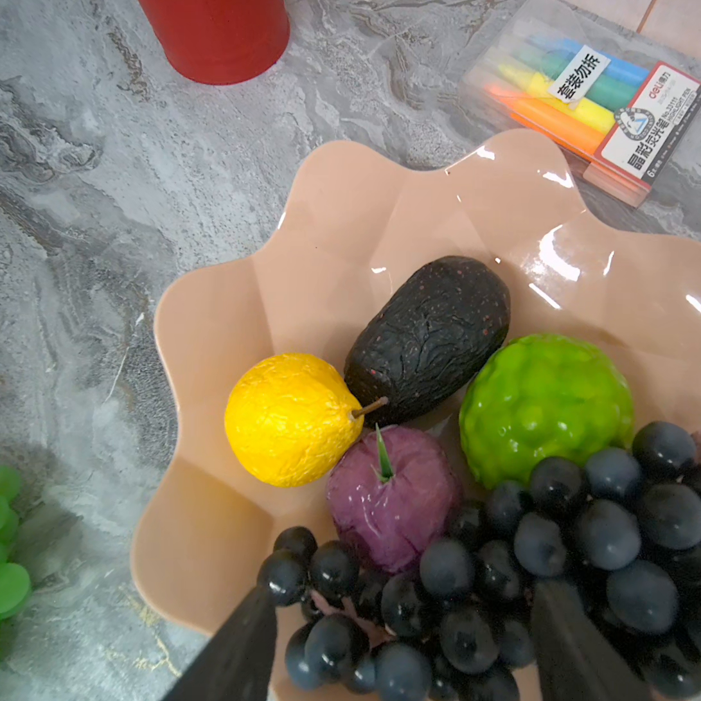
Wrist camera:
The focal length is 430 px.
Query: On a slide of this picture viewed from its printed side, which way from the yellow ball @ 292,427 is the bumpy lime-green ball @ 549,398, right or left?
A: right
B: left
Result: A: right
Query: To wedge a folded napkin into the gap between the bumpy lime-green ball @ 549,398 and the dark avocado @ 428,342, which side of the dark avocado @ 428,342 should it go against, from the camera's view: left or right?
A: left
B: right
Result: B: right
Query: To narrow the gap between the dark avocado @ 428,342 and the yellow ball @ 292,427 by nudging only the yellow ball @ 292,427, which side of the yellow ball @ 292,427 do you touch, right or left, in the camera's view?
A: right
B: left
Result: B: left
